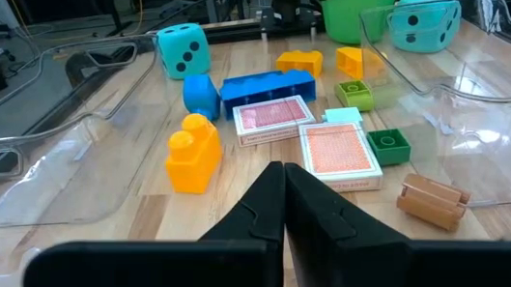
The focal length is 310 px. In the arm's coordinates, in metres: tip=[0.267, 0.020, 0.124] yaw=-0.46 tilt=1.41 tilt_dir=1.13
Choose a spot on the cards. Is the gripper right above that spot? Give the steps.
Cards: pixel (337, 150)
Where the gripper would land: below the image
Gap right in the image ≈ 0.053 m
Gap up in the image ≈ 0.169 m
Image right, in the arm's axes = (cos(yaw), sin(yaw)) = (cos(-0.46), sin(-0.46)) = (0.896, -0.444)
Image up, in the arm's axes = (-sin(yaw), cos(yaw)) = (0.444, 0.896)
Move = gap right × image right + gap up × image up = 0.053 × (0.896, -0.444) + 0.169 × (0.444, 0.896) = (0.123, 0.128) m
New position = tip + move = (0.267, 0.020) + (0.123, 0.128) = (0.390, 0.148) m
Length of the move = √(0.123² + 0.128²) = 0.178 m
Lined up (within 0.02 m)? 0.178 ≥ 0.02, so no
